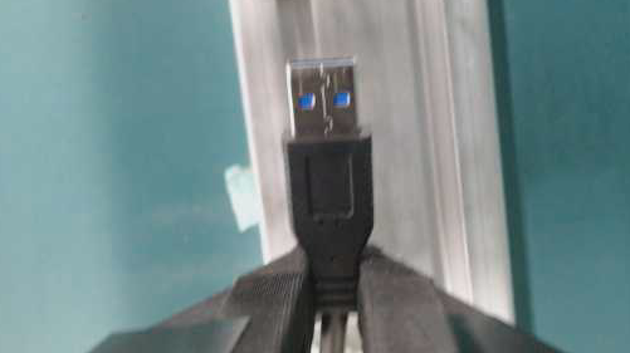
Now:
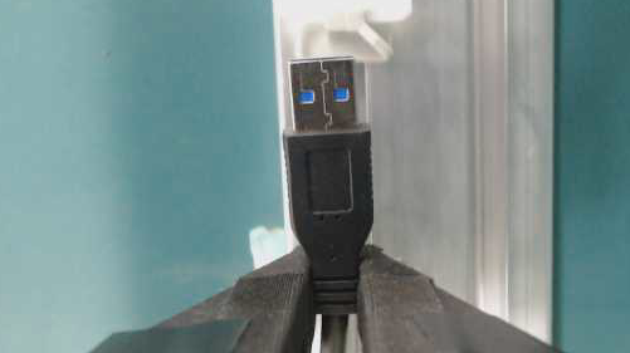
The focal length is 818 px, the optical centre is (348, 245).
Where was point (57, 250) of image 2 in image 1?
[48, 203]
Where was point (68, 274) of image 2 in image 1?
[60, 225]
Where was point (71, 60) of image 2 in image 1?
[48, 24]
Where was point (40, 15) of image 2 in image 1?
out of view
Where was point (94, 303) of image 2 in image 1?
[86, 251]
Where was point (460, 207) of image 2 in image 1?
[411, 118]
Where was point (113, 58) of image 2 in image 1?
[86, 18]
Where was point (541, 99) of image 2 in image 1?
[476, 8]
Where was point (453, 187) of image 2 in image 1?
[403, 99]
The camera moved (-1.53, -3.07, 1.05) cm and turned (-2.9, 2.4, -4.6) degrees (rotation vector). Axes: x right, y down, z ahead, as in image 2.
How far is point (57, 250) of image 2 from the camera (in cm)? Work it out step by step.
In image 1: (48, 203)
Lens distortion: small
With the camera's turn undone = (48, 203) rotated by (2.9, -2.4, 4.6) degrees = (13, 134)
Disparity in y = 134 - 250 = -116 px
Pixels from centre = 134 - 245 = -111 px
Depth = (focal length * move down - pixels from centre * move ahead) / disparity = (818 * (-3.07) - (-111) * 1.05) / (-116) = (-2511.26 - (-116.55)) / (-116) = -2394.71 / (-116) = 20.6 cm
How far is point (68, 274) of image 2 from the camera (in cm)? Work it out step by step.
In image 1: (60, 225)
Lens distortion: small
With the camera's turn undone = (60, 225) rotated by (2.9, -2.4, 4.6) degrees = (24, 158)
Disparity in y = 158 - 274 = -116 px
Pixels from centre = 158 - 245 = -87 px
Depth = (focal length * move down - pixels from centre * move ahead) / disparity = (818 * (-3.07) - (-87) * 1.05) / (-116) = (-2511.26 - (-91.35)) / (-116) = -2419.91 / (-116) = 20.9 cm
